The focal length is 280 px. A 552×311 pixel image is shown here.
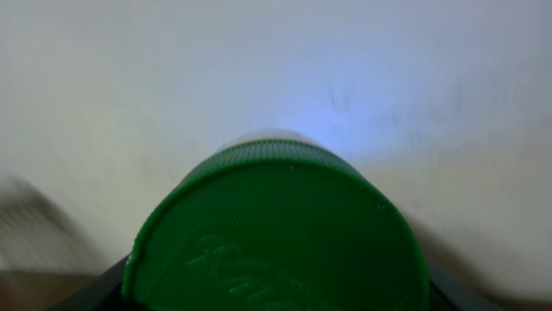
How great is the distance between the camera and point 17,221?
1.484ft

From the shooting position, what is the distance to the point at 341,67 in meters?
0.18

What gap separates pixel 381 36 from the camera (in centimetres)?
16.1

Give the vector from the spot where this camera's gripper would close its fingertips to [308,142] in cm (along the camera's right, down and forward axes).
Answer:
(2.6, -4.3, 11.1)

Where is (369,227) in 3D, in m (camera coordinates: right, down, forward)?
(0.021, 0.016, 0.061)

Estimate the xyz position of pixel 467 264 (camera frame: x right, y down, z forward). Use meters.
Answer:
(0.139, 0.079, 0.199)

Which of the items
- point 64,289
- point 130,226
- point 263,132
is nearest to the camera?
point 263,132

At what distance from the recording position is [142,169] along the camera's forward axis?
0.29 meters

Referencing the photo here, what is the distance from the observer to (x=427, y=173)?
0.18 m

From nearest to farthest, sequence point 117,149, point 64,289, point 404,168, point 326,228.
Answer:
point 326,228 → point 404,168 → point 117,149 → point 64,289

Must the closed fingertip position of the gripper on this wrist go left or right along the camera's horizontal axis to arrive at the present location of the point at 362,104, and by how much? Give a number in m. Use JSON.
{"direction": "right", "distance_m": 0.058}

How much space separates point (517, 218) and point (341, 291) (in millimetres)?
179

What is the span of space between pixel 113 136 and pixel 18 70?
0.13 meters

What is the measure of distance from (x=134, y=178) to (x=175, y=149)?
0.08 m

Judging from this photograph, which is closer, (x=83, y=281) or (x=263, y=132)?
(x=263, y=132)

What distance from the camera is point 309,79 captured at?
0.19 m

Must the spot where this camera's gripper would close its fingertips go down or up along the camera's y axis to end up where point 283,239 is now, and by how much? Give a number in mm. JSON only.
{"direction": "up", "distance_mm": 17}

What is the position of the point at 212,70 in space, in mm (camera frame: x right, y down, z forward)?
(-46, -63, 210)

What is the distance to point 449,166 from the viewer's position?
17.6 centimetres

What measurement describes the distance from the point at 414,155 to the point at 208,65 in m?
0.16

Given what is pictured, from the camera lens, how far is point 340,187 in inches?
2.39

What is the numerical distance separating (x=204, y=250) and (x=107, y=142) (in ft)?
0.92

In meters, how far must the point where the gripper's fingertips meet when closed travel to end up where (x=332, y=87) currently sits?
0.12

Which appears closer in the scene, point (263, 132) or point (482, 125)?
point (482, 125)

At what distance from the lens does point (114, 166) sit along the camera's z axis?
30.2cm

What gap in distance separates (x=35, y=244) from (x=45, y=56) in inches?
14.24
